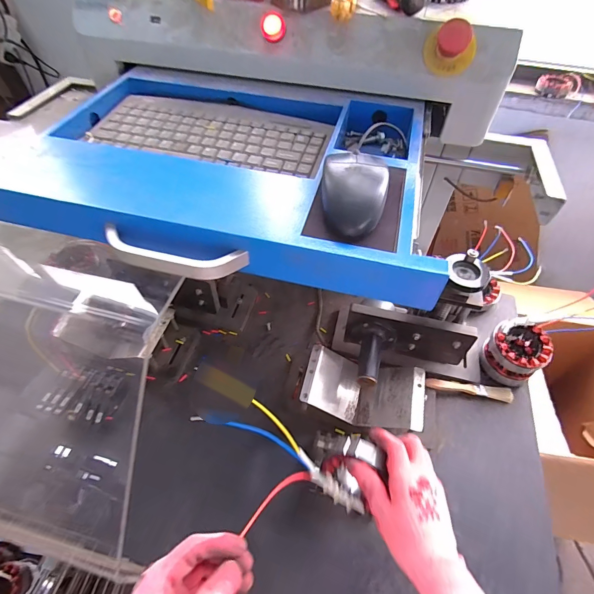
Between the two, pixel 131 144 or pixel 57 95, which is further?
pixel 57 95

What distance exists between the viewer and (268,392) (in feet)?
1.940

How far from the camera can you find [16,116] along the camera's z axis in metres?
0.530

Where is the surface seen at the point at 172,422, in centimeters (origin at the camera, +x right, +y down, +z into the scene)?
(-19.3, 19.5, 55.2)

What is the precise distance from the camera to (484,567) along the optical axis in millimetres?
463

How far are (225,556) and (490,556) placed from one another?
14.62 inches

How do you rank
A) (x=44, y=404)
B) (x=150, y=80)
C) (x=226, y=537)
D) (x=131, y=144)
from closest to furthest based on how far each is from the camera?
(x=226, y=537) → (x=131, y=144) → (x=150, y=80) → (x=44, y=404)

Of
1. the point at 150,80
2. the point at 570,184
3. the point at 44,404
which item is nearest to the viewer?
the point at 150,80

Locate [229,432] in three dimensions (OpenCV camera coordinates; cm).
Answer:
(-10.4, 21.0, 55.2)

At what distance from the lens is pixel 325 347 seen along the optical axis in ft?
1.942

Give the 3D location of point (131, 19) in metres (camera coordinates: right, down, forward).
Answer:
(-0.227, -0.382, 0.490)

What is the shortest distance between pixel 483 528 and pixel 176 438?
0.457m

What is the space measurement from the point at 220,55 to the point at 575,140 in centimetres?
108.2

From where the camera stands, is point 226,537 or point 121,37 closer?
point 226,537

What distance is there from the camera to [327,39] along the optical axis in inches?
17.70

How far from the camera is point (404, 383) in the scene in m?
0.554

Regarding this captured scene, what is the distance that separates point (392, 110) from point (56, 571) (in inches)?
41.05

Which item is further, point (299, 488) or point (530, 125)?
point (530, 125)

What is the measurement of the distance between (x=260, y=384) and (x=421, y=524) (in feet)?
1.086

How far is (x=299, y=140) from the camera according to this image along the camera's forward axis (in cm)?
43.1

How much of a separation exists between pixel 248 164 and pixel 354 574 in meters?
0.524

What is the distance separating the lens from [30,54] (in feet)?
4.599

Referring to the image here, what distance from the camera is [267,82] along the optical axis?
47.3 cm
